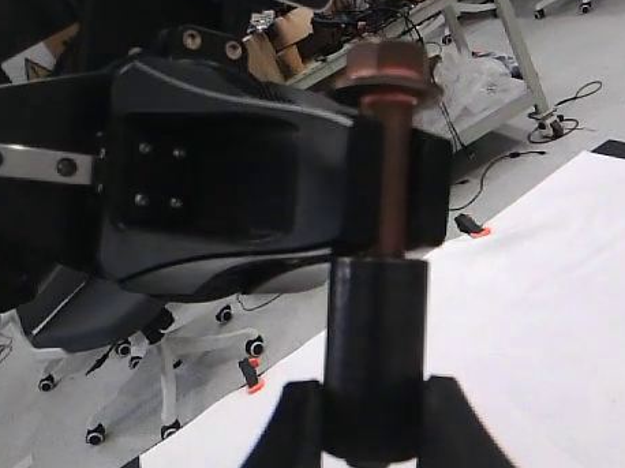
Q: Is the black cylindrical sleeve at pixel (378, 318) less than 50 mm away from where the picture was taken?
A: No
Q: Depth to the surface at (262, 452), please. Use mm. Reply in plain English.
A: The z-distance from the camera to the surface at (262, 452) is 92 mm.
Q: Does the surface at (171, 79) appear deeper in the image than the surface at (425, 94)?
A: Yes
